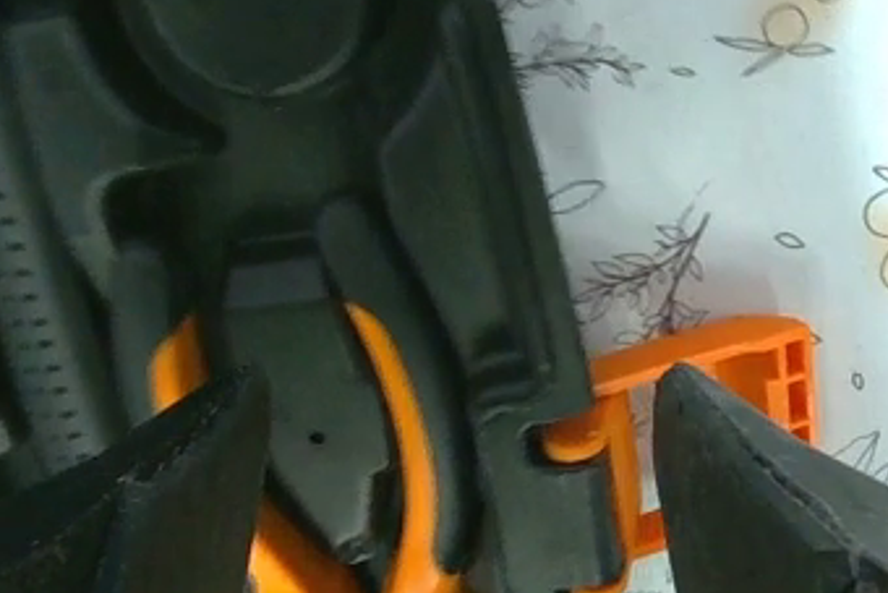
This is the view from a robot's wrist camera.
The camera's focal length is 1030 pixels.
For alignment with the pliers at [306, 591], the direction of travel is left.
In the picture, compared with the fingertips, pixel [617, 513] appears lower.
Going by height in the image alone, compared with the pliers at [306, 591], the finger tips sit higher.
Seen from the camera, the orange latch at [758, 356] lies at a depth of 17.1 cm.
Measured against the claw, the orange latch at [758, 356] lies right.
